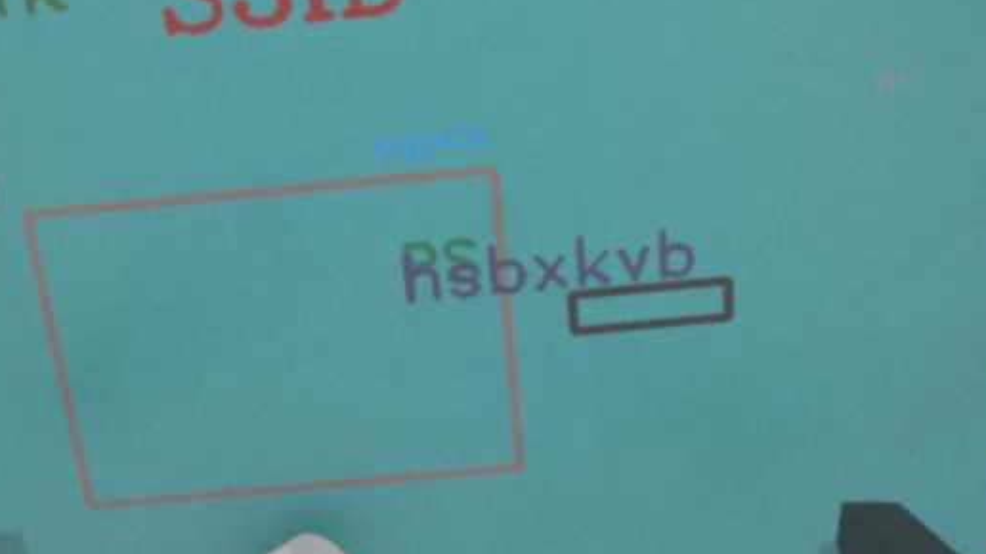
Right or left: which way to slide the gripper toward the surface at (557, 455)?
Right for the surface at (557, 455).
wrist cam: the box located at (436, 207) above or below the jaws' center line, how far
1.4 in up relative to the gripper axis.
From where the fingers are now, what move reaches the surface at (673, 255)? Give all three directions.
It needs 1.3 in to the right, 1.2 in up and 0.4 in forward.
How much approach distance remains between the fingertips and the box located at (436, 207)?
Around 0.4 in to go.
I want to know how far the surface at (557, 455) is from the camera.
4.9 in from the camera.
